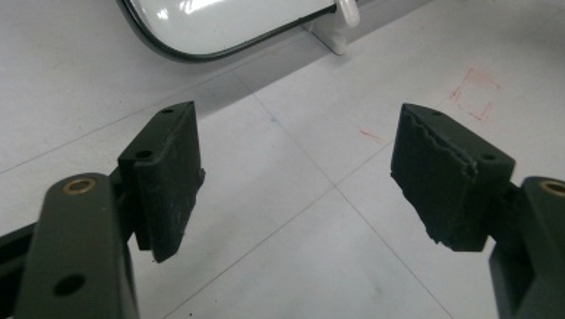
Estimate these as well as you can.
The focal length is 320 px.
Query: i need the depth for point (398, 47)
Round it.
Result: approximately 23 centimetres
Query: Could you estimate how far point (341, 103) is from the camera? Round it.
Result: approximately 19 centimetres
Query: Checking: how far is point (423, 88) from my camera right now? Round it.
Result: approximately 21 centimetres
Query: Which has more distance from the camera: point (527, 51) or point (368, 215)?
Result: point (527, 51)
